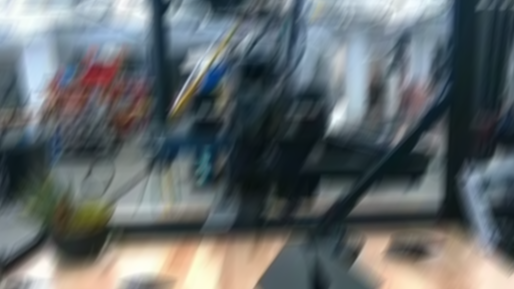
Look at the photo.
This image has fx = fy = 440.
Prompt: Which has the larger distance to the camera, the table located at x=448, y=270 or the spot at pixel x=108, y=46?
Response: The spot at pixel x=108, y=46.

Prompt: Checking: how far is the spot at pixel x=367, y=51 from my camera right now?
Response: About 3.53m.

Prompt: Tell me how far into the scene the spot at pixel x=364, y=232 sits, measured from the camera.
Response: About 0.62m.

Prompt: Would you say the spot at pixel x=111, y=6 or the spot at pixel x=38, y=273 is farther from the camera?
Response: The spot at pixel x=111, y=6.

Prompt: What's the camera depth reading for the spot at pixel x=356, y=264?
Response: About 0.51m.

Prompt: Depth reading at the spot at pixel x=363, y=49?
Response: About 3.50m.

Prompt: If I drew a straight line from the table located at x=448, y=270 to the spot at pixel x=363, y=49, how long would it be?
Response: About 3.20m.

